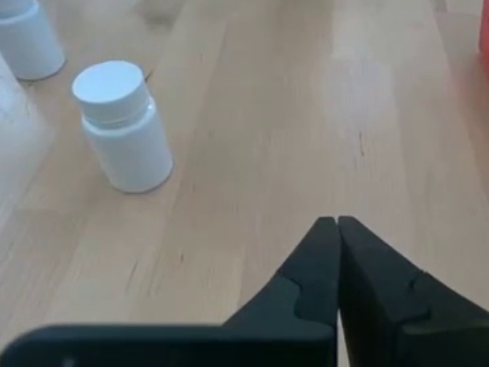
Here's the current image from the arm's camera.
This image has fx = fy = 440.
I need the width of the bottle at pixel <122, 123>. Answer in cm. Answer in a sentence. To fit around the bottle at pixel <122, 123>, the fingers should spread 3.8 cm.
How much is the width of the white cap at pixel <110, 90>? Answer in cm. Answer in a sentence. The span of the white cap at pixel <110, 90> from edge to edge is 3.4 cm.
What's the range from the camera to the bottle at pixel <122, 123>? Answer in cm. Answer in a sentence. The bottle at pixel <122, 123> sits 22.9 cm from the camera.
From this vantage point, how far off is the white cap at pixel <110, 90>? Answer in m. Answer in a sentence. In this image, the depth of the white cap at pixel <110, 90> is roughly 0.223 m.
